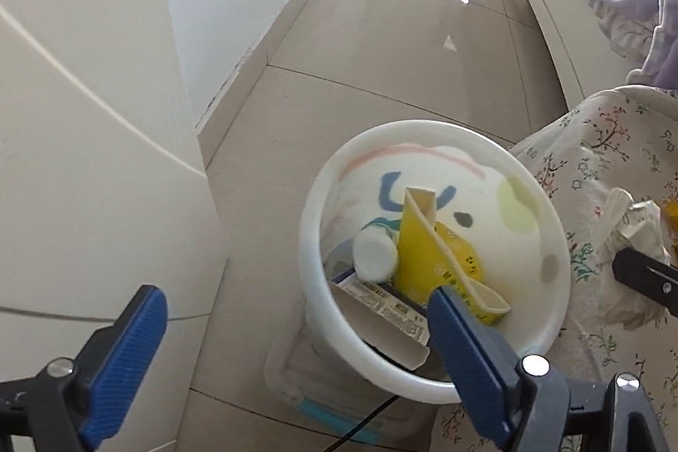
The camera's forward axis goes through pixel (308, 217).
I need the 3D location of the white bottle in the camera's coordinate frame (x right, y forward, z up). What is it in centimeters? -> (5.9, 27.3, -4.6)
